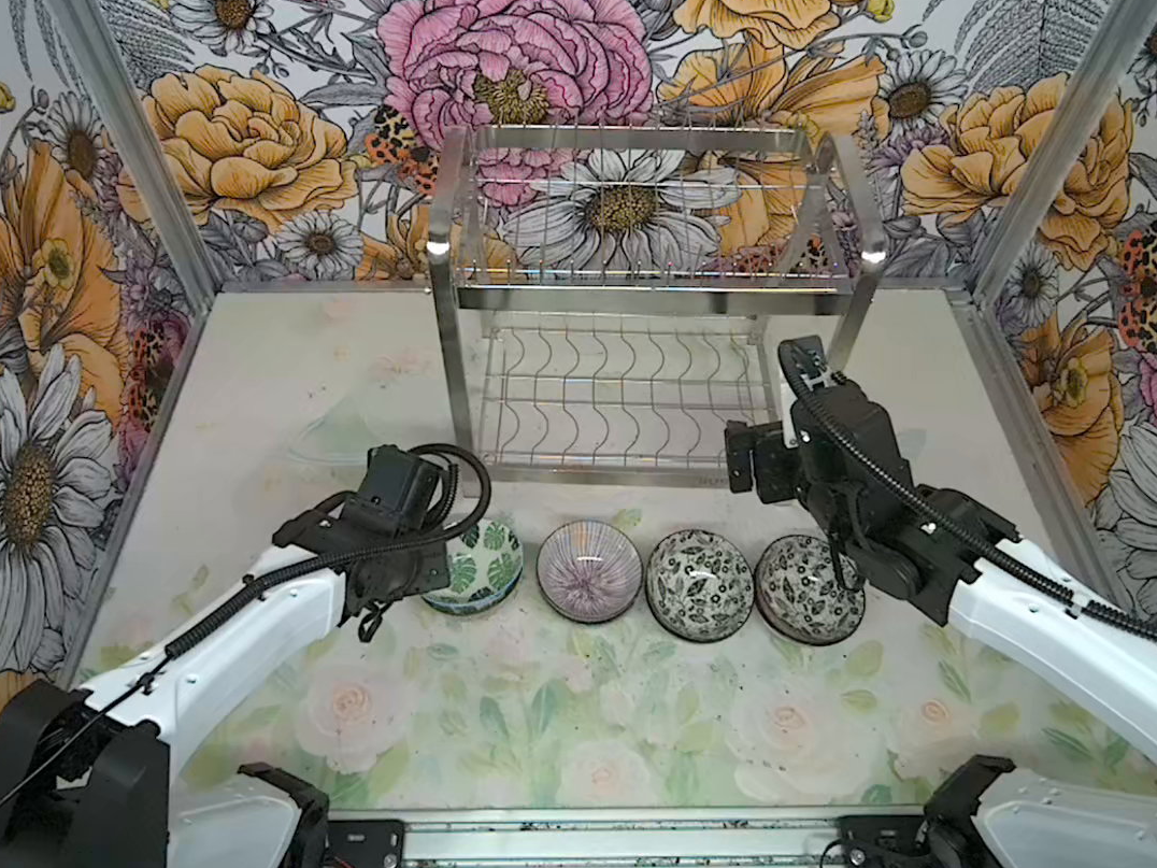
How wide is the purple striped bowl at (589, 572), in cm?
11.7
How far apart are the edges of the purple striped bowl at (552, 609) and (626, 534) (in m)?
0.113
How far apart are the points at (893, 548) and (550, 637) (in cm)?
44.3
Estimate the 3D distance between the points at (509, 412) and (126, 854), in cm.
67.1
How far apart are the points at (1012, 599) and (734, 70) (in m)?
0.713
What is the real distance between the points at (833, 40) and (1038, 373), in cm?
56.3
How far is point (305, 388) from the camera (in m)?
1.100
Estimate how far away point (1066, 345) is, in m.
1.097
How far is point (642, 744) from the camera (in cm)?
82.6
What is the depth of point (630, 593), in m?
0.866
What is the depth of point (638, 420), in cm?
103.1
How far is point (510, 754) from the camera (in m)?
0.815
